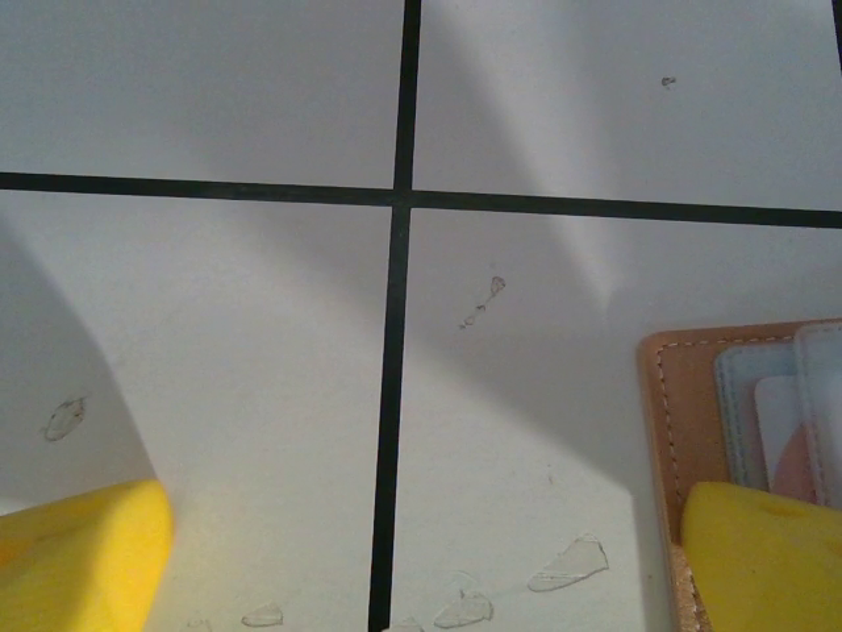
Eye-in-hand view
1. Lateral offset direction of the cards at column 776, row 421 relative to the TCP: left or right?
Right
2. Along the approach direction, how far must the gripper still advance to reach the cards at column 776, row 421?
Roughly 0.3 inches
3. From the wrist camera, does the card holder at column 658, row 436 show up left or right of the gripper?
Right
